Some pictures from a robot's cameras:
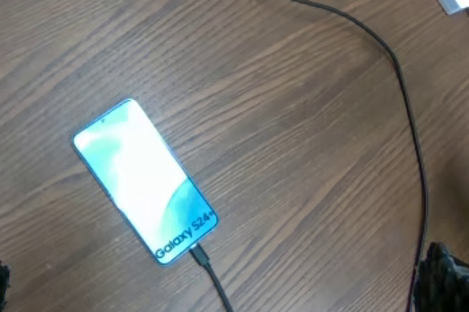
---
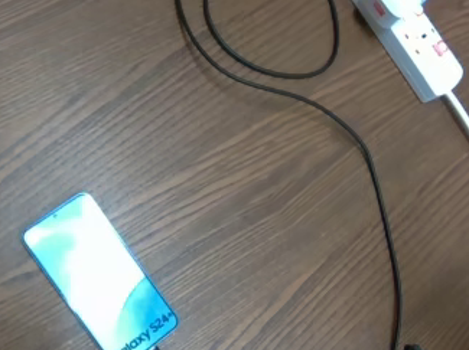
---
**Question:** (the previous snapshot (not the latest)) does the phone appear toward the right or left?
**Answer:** left

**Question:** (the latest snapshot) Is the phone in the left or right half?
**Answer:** left

